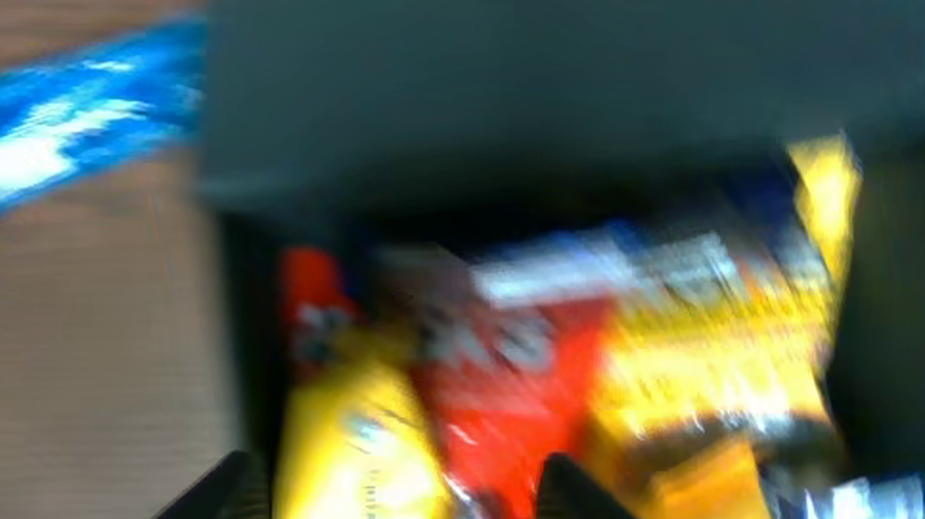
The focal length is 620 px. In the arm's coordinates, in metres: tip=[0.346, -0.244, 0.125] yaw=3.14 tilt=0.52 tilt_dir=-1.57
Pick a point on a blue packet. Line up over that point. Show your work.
Blue packet: pixel (22, 131)
Going straight down, the gripper lands at: (391, 413)
Offset right in the image ≈ -0.117 m
Offset up in the image ≈ 0.082 m
Image right, in the arm's axes = (cos(yaw), sin(yaw)) = (cos(3.14), sin(3.14)) = (-1.000, 0.002)
Image up, in the arm's axes = (-sin(yaw), cos(yaw)) = (-0.002, -1.000)
Move = offset right · image right + offset up · image up = -0.117 · (-1.000, 0.002) + 0.082 · (-0.002, -1.000) = (0.117, -0.082) m
Target = tip + move = (0.346, -0.244) + (0.117, -0.082) = (0.463, -0.326) m
Length of the move = √(0.117² + (-0.082)²) = 0.143 m
Lined up before the move (within 0.02 m)? 0.143 ≥ 0.02, so no
